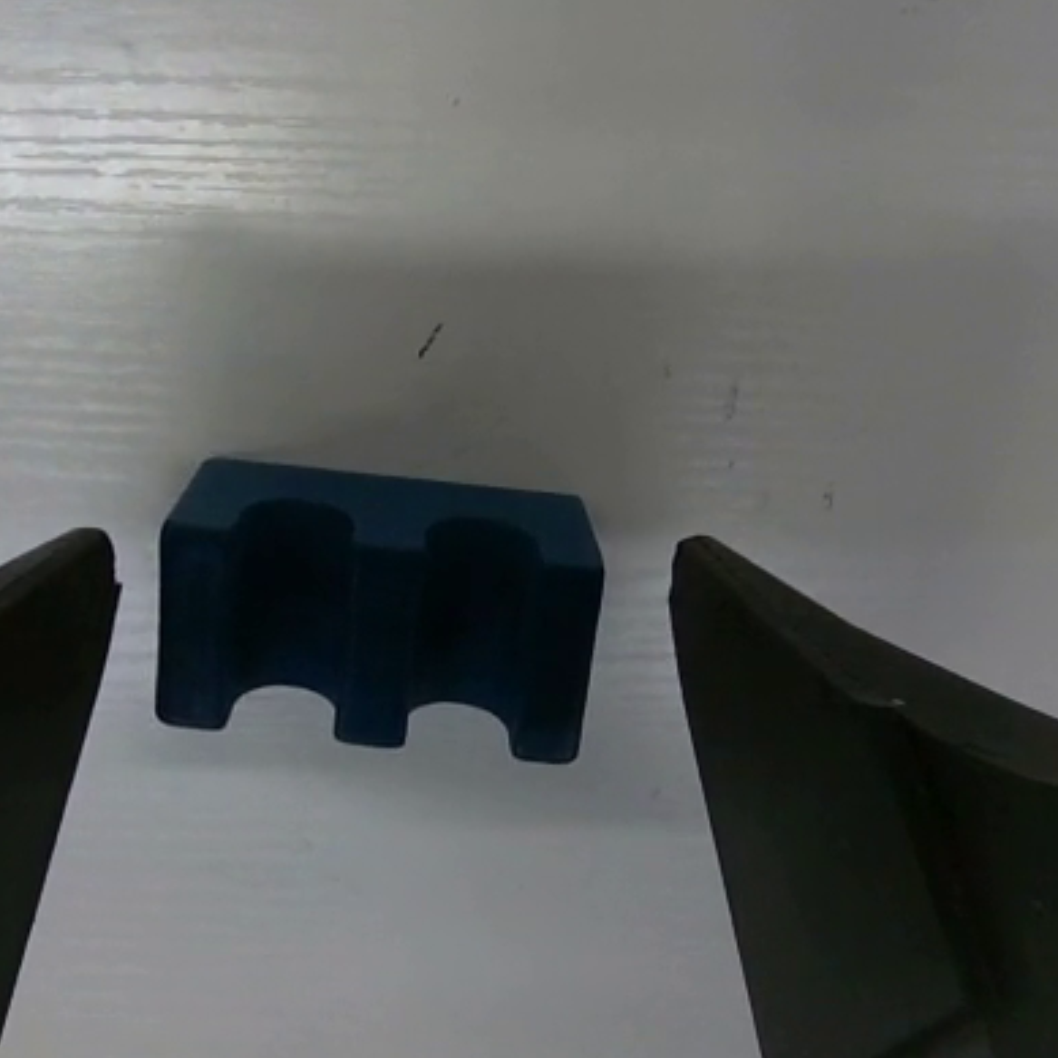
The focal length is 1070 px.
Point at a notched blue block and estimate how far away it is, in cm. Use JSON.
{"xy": [371, 594], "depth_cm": 14.1}
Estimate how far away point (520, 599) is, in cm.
14.6
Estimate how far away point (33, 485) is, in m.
0.17
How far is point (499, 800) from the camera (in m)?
0.18
